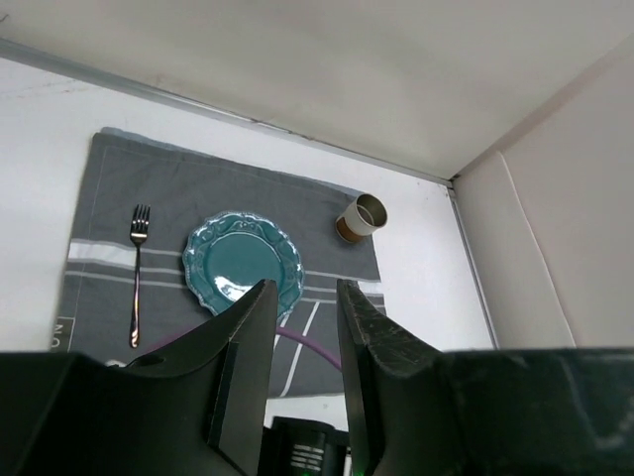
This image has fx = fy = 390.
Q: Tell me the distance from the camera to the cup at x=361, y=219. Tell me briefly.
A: Roughly 74.2cm.
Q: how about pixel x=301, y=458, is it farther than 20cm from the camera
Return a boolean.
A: true
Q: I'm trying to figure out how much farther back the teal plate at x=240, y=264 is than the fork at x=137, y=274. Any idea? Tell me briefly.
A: 9.1cm more distance.
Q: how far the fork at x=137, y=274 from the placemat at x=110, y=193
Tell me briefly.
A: Just about 13.4cm.
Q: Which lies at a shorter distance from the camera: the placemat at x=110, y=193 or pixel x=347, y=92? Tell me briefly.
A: The placemat at x=110, y=193, I think.
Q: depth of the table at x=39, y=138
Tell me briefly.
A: Looks like 56.4cm.
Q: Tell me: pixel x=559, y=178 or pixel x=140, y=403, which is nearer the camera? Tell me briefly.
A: Should be pixel x=140, y=403.
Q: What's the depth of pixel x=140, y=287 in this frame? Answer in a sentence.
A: It's about 54.9cm away.
